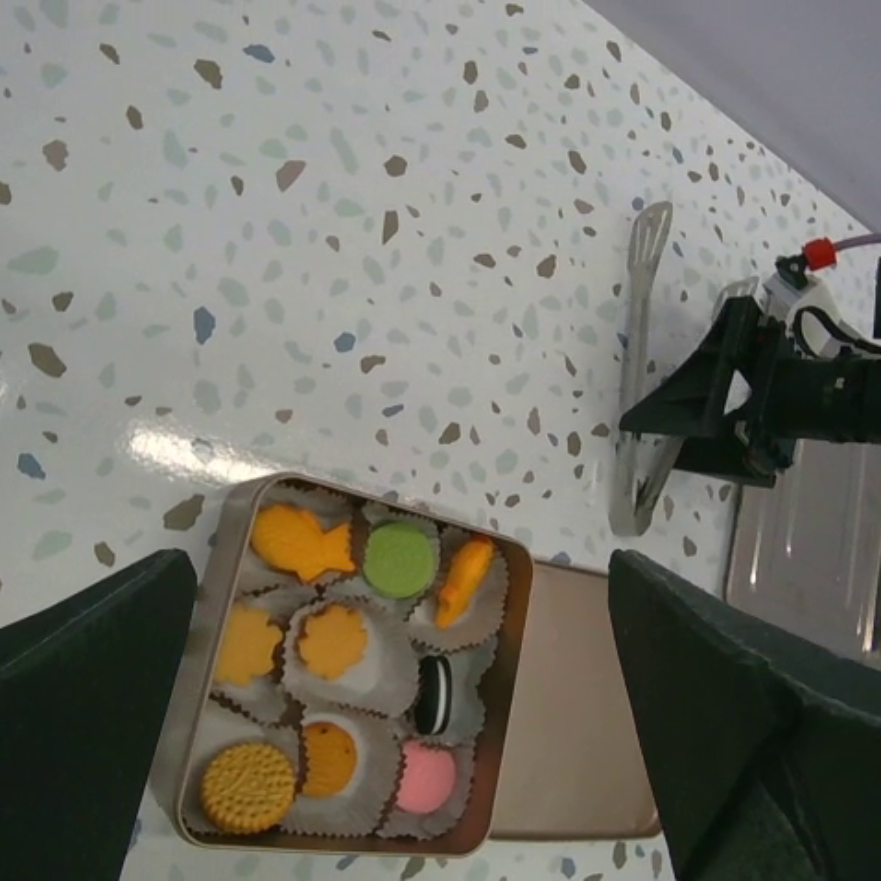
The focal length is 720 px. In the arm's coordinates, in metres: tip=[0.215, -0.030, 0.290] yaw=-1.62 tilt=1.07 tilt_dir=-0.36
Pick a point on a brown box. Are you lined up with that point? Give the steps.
Brown box: at (559, 771)
Where the gripper would land if lowered straight down: (161, 554)
Offset right in the image ~ 0.277 m
Offset up in the image ~ -0.152 m
Image right, in the arm's axes = (cos(yaw), sin(yaw)) = (cos(-1.62), sin(-1.62)) = (-0.049, -0.999)
Image up, in the arm's axes = (-sin(yaw), cos(yaw)) = (0.999, -0.049)
Move = offset right * image right + offset up * image up = 0.277 * (-0.049, -0.999) + (-0.152) * (0.999, -0.049) = (-0.165, -0.269) m
Goal = tip + move = (0.215, -0.030) + (-0.165, -0.269) = (0.050, -0.299) m
Distance to move = sqrt((-0.165)**2 + (-0.269)**2) = 0.316 m
Lined up (within 0.02 m)? 0.316 >= 0.02, so no
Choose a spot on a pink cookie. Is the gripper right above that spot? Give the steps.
Pink cookie: at (432, 775)
Where the gripper would land if lowered straight down: (161, 554)
Offset right in the image ~ 0.159 m
Offset up in the image ~ -0.130 m
Image right, in the arm's axes = (cos(yaw), sin(yaw)) = (cos(-1.62), sin(-1.62)) = (-0.049, -0.999)
Image up, in the arm's axes = (-sin(yaw), cos(yaw)) = (0.999, -0.049)
Move = offset right * image right + offset up * image up = 0.159 * (-0.049, -0.999) + (-0.130) * (0.999, -0.049) = (-0.138, -0.152) m
Goal = tip + move = (0.215, -0.030) + (-0.138, -0.152) = (0.077, -0.182) m
Distance to move = sqrt((-0.138)**2 + (-0.152)**2) = 0.205 m
Lined up (within 0.02 m)? 0.205 >= 0.02, so no
